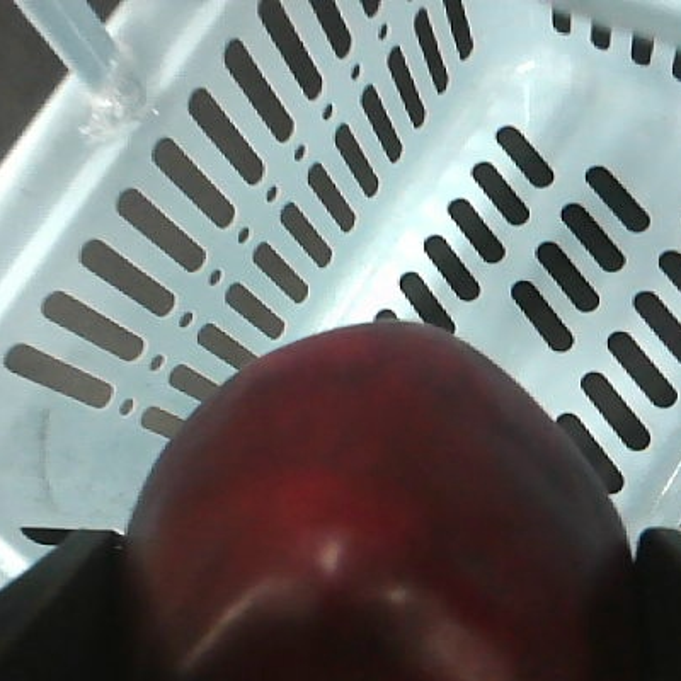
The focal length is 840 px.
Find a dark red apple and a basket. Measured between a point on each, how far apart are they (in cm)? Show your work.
Dark red apple: at (380, 562), depth ≈ 9.1 cm
Basket: at (659, 230), depth ≈ 31.4 cm
Gap in the image plane ≈ 12.9 cm
Depth gap = 31.4 − 9.1 = 22.3 cm
Distance = √(gap in the image plane² + depth gap²) = √(12.9² + 22.3²) = 25.8 cm
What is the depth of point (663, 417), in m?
0.299
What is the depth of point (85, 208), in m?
0.213
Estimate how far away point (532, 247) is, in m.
0.325
